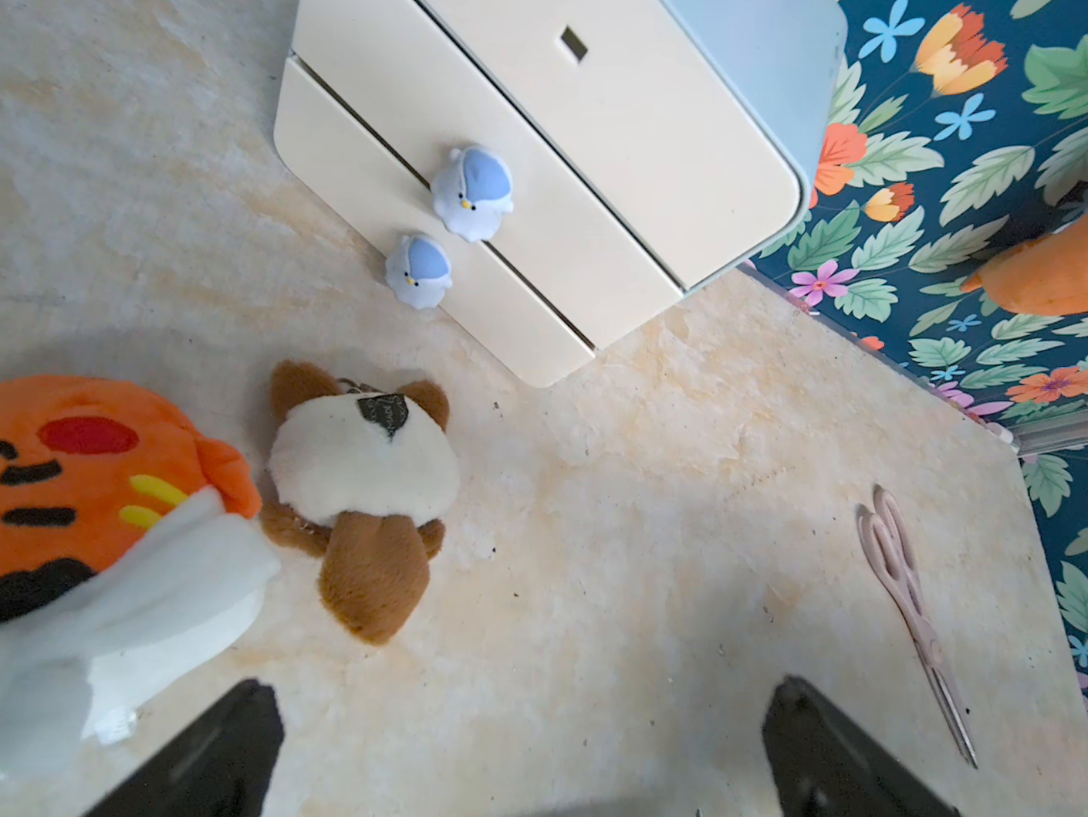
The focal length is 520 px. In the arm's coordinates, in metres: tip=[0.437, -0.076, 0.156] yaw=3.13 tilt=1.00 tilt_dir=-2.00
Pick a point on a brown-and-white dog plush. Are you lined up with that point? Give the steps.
Brown-and-white dog plush: at (363, 462)
Going straight down, the gripper lands at: (344, 677)
Gap right in the image ≈ -0.013 m, after correcting for the viewing angle (in raw pixels, the point is right of the landing spot)
Gap up in the image ≈ 0.069 m
Image right, in the arm's axes = (cos(yaw), sin(yaw)) = (cos(3.13), sin(3.13)) = (-1.000, 0.012)
Image up, in the arm's axes = (-sin(yaw), cos(yaw)) = (-0.012, -1.000)
Move = gap right * image right + gap up * image up = -0.013 * (-1.000, 0.012) + 0.069 * (-0.012, -1.000) = (0.012, -0.069) m
Goal = tip + move = (0.437, -0.076) + (0.012, -0.069) = (0.449, -0.145) m
Length of the move = sqrt(0.012^2 + (-0.069)^2) = 0.070 m
Lined up (within 0.02 m)? 0.070 >= 0.02, so no
